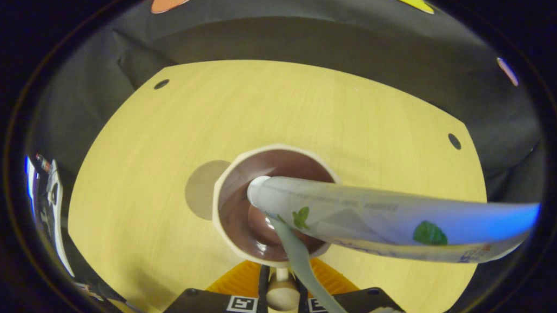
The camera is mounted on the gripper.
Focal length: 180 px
Depth reading at the cup at (231, 236)?
Answer: 3.4 inches
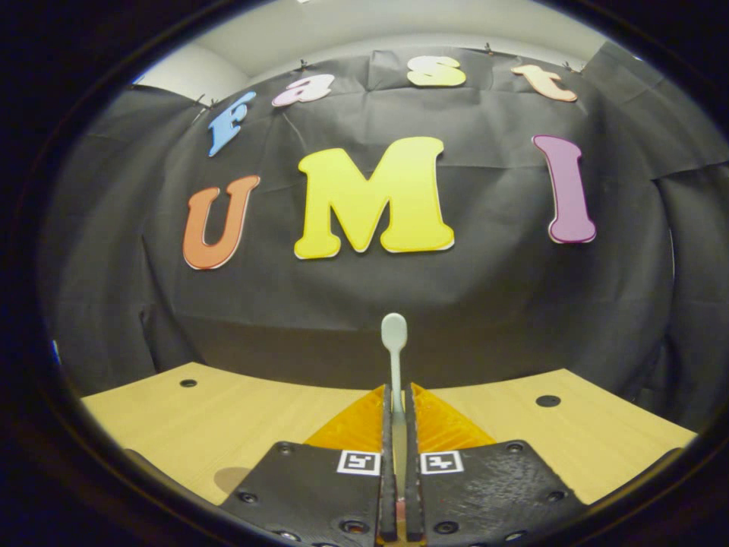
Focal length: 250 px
Depth reading at point (363, 221)?
Answer: 20.4 inches
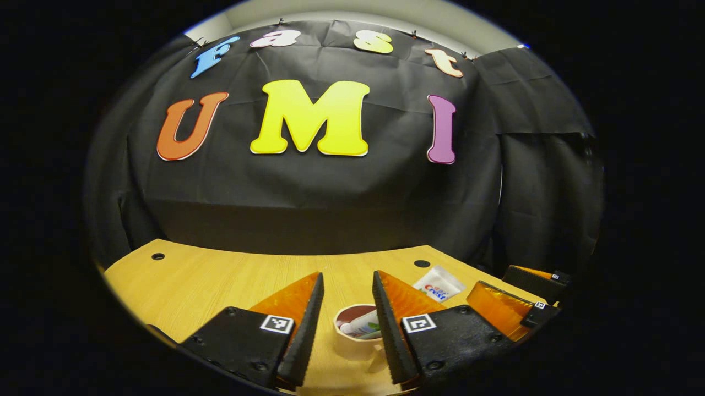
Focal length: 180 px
Depth reading at point (343, 210)?
Answer: 20.9 inches
